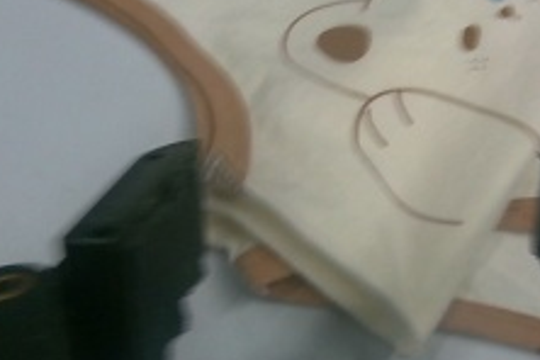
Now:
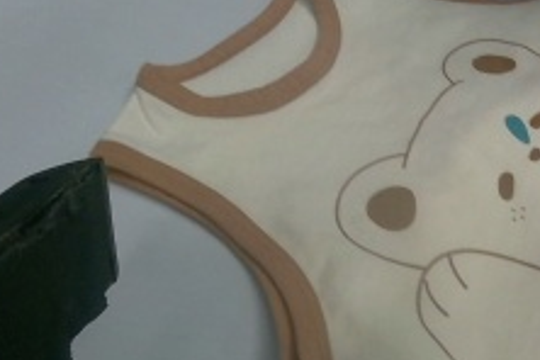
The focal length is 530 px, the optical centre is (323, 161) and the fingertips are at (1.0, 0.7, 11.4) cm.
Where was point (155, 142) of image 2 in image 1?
out of view
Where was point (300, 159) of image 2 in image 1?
out of view
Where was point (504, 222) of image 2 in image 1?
[463, 68]
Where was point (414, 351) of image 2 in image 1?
[343, 167]
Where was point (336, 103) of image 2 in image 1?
out of view
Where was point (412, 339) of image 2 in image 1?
[342, 157]
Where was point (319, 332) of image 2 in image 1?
[242, 134]
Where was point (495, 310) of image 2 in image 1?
[437, 146]
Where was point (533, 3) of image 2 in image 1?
out of view
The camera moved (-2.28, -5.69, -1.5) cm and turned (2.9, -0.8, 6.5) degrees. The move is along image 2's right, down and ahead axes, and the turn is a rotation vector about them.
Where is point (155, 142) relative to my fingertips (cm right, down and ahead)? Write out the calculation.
In image 1: out of view, so can't triangulate
Depth by eye ≈ 24.0 cm
Right of the camera = (x - centre x) · depth / focal length = (155 - 323) · 24.0 / 530 = -7.6 cm
Down from the camera = (y - centre y) · depth / focal length = (142 - 161) · 24.0 / 530 = -0.9 cm
From the fingertips = (right, down, depth) - fingertips = (-7.6, -0.9, 24.0) - (1.0, 0.7, 11.4) = (-8.6, -1.6, 12.6) cm
Between the fingers? no
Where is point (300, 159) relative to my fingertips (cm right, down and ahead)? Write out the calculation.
In image 1: out of view, so can't triangulate
Depth by eye ≈ 24.0 cm
Right of the camera = (x - centre x) · depth / focal length = (300 - 323) · 24.0 / 530 = -1.0 cm
Down from the camera = (y - centre y) · depth / focal length = (159 - 161) · 24.0 / 530 = -0.1 cm
From the fingertips = (right, down, depth) - fingertips = (-1.0, -0.1, 24.0) - (1.0, 0.7, 11.4) = (-2.0, -0.8, 12.6) cm
Between the fingers? no
